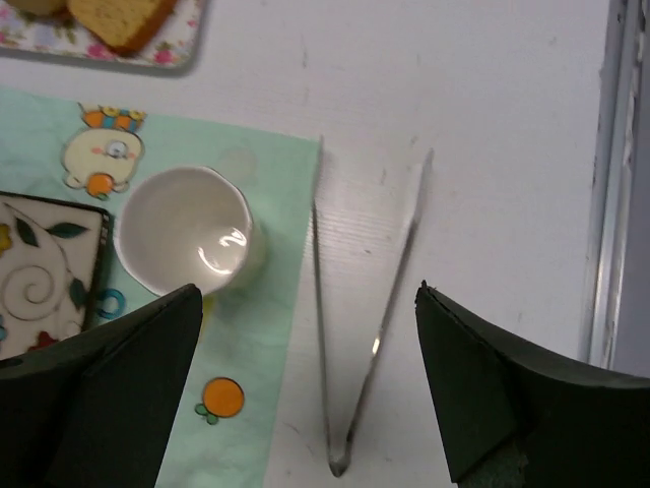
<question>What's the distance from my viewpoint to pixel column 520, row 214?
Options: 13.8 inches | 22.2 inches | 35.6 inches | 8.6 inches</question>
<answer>13.8 inches</answer>
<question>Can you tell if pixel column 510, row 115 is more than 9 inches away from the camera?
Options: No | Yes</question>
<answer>Yes</answer>
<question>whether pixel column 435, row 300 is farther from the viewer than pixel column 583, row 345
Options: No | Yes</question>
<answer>No</answer>
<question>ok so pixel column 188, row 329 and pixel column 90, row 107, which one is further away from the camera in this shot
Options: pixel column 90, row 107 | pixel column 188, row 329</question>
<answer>pixel column 90, row 107</answer>
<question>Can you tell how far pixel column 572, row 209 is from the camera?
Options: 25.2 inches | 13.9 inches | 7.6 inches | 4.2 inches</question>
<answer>13.9 inches</answer>
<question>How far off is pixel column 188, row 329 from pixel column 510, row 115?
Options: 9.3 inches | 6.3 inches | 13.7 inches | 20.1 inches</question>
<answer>13.7 inches</answer>
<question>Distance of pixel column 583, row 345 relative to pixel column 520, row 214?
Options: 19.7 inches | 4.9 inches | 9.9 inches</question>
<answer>4.9 inches</answer>
